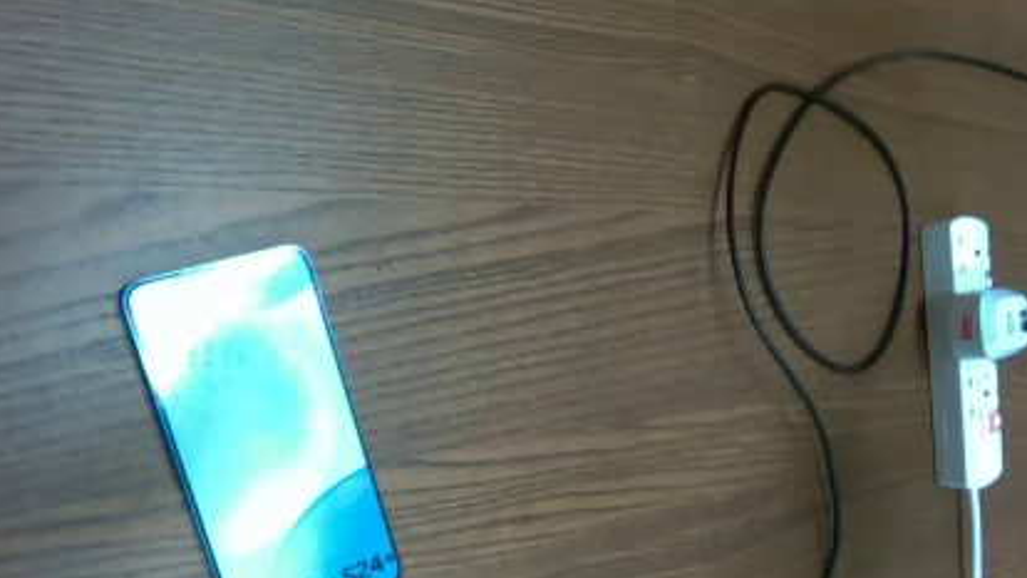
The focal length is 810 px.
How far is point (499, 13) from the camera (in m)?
0.41
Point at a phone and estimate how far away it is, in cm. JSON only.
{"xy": [229, 326], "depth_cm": 32.4}
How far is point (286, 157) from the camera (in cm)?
34.6
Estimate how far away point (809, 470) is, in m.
0.54
